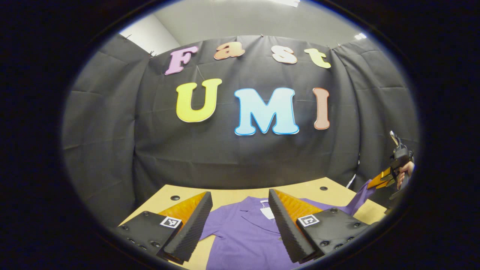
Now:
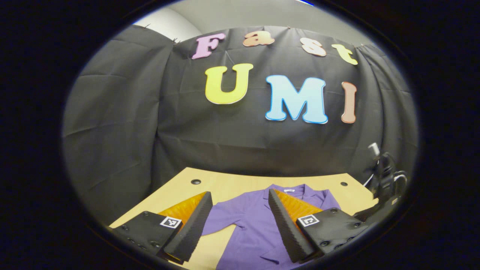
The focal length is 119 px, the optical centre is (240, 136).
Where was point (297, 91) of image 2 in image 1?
[266, 104]
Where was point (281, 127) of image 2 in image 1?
[252, 141]
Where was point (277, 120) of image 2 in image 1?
[247, 135]
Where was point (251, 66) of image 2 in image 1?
[220, 81]
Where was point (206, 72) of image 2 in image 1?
[177, 89]
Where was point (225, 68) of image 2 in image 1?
[195, 84]
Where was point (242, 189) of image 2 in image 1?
[219, 202]
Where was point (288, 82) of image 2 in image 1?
[256, 95]
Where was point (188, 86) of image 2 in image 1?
[161, 103]
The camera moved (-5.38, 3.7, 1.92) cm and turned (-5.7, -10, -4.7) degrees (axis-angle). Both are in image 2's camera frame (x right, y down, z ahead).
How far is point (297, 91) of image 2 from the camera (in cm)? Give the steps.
In image 1: (266, 104)
Lens distortion: too large to triangulate
Depth ≈ 63.4 cm
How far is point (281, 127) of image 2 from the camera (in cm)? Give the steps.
In image 1: (252, 141)
Lens distortion: small
With the camera's turn undone = (252, 141) rotated by (5.7, 10, 4.7) degrees = (274, 131)
Parallax in x = 274 - 281 = -7 px, too small to triangulate
Depth ≈ 66.0 cm
